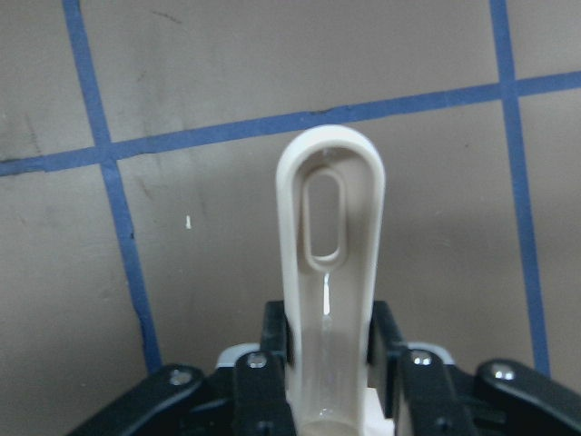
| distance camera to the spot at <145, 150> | 24.9cm |
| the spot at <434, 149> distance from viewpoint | 25.0cm |
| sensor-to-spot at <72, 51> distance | 24.3cm |
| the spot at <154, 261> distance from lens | 25.5cm |
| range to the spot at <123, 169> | 25.0cm |
